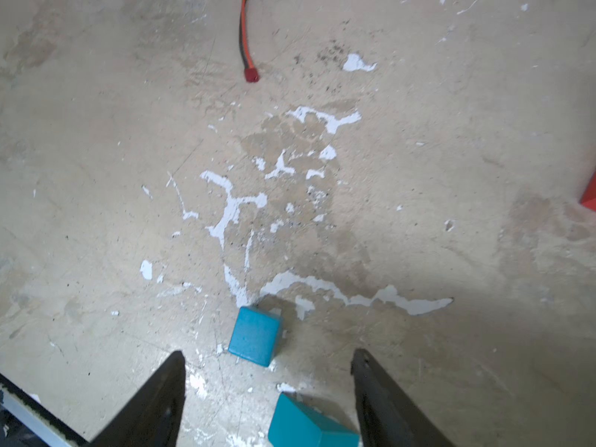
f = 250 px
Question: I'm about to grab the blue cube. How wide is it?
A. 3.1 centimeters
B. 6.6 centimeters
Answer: A

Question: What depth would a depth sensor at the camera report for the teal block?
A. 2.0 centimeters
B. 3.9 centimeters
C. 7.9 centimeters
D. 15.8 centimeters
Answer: D

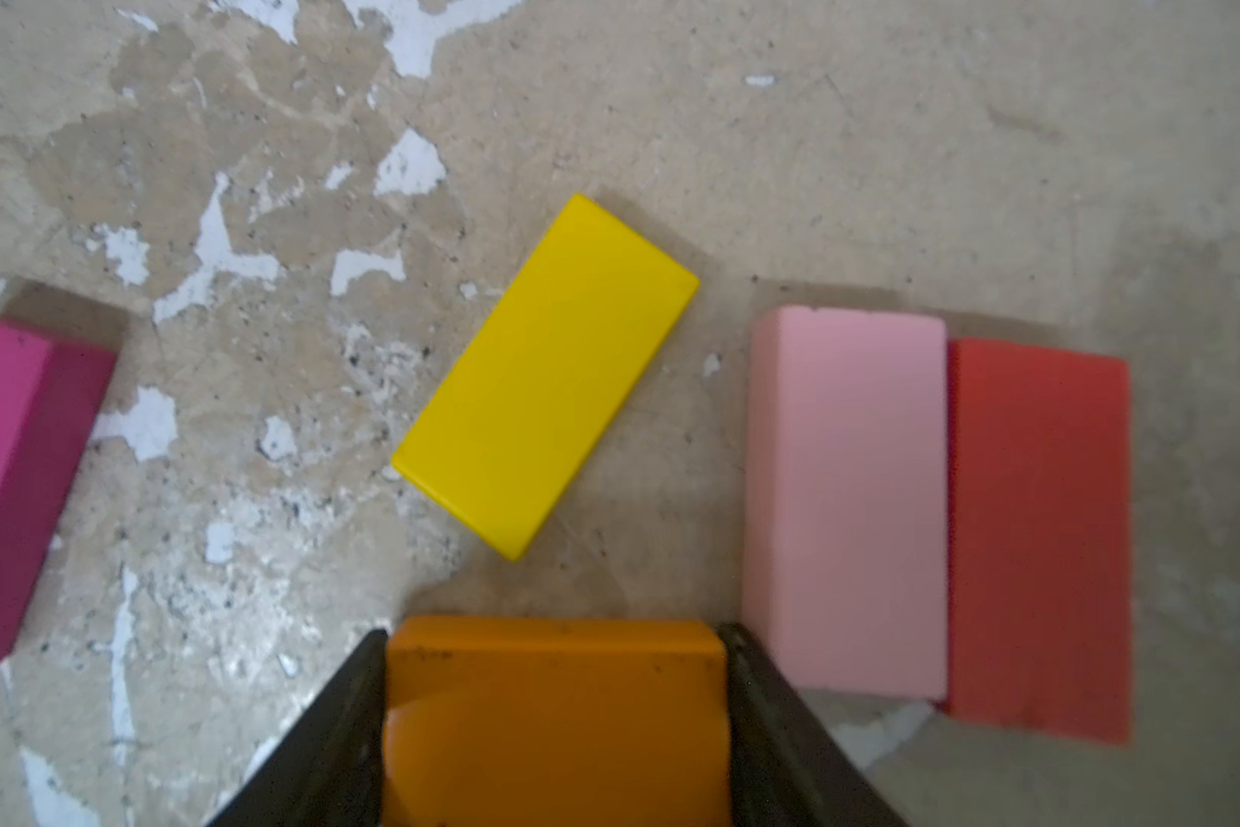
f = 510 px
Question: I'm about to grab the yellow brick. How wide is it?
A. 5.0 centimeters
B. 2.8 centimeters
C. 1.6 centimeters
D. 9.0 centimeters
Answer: B

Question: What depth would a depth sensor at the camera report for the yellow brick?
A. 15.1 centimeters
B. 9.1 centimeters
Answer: B

